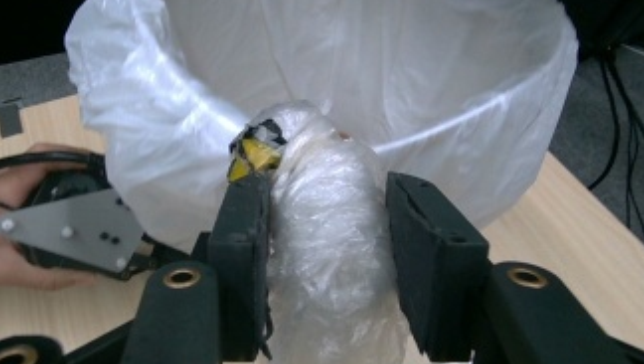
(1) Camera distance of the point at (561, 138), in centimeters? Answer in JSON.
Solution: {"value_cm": 144.6}
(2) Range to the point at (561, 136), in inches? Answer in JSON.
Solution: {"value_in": 57.3}
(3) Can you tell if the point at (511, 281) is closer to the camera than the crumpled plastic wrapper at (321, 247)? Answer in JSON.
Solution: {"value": true}
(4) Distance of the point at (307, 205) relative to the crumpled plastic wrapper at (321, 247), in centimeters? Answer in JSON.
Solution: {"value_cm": 1.5}
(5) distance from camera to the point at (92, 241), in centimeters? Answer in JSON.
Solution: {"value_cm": 23.0}
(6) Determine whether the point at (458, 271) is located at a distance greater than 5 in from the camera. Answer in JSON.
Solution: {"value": false}
